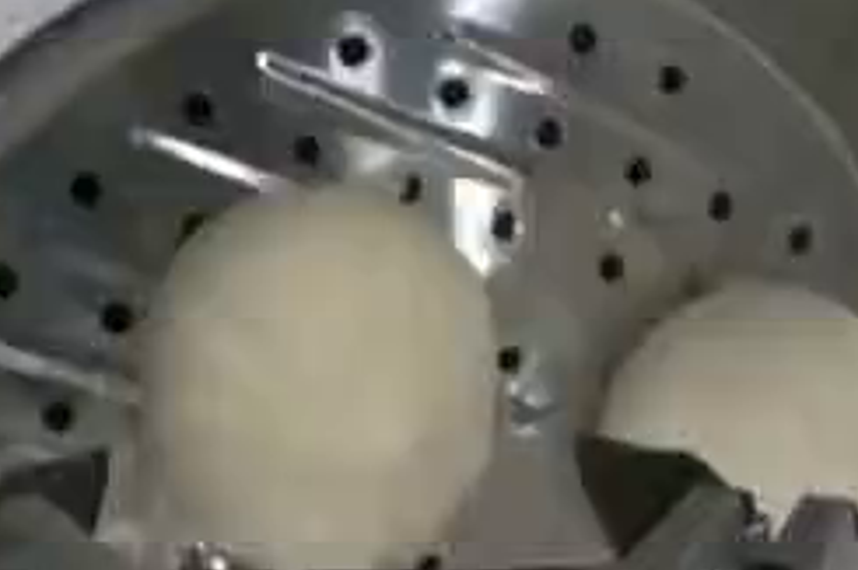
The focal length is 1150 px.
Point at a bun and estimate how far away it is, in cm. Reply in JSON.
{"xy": [313, 382], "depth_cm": 19.9}
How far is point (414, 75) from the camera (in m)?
0.246
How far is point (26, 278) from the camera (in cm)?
22.8
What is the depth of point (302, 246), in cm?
21.0
